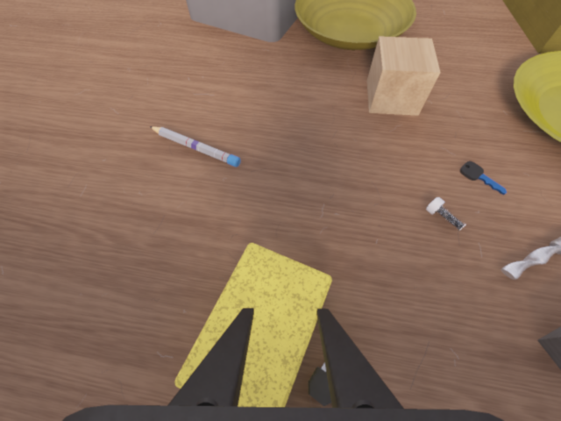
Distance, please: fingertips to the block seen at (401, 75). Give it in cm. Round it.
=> About 26 centimetres.
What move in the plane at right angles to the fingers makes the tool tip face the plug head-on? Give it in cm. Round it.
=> Right 2 centimetres, down 8 centimetres.
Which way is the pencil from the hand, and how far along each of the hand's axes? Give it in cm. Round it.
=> Left 9 centimetres, up 7 centimetres, forward 19 centimetres.
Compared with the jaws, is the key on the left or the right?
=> Right.
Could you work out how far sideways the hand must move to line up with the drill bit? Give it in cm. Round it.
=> Right 20 centimetres.
